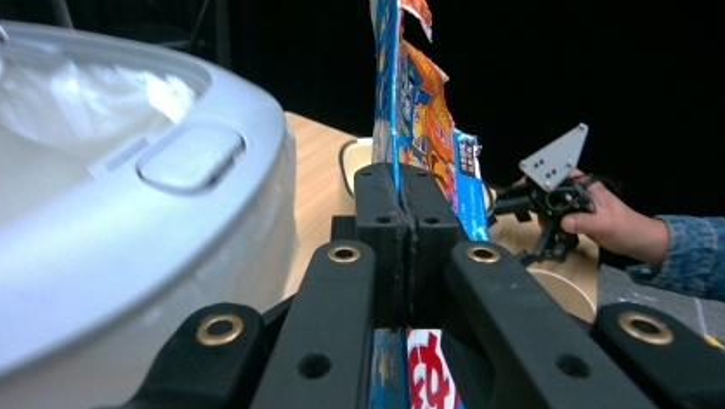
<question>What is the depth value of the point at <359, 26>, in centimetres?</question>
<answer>It's roughly 130.4 centimetres from the lens.</answer>
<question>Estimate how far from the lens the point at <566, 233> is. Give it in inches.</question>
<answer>It's roughly 17.0 inches from the lens.</answer>
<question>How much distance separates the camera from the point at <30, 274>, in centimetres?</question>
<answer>The camera is 7.5 centimetres from the point at <30, 274>.</answer>
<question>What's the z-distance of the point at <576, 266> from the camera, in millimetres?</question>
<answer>485 millimetres.</answer>
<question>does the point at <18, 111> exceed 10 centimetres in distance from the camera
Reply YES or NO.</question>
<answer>YES.</answer>
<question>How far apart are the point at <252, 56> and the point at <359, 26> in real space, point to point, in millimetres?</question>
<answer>About 499 millimetres apart.</answer>
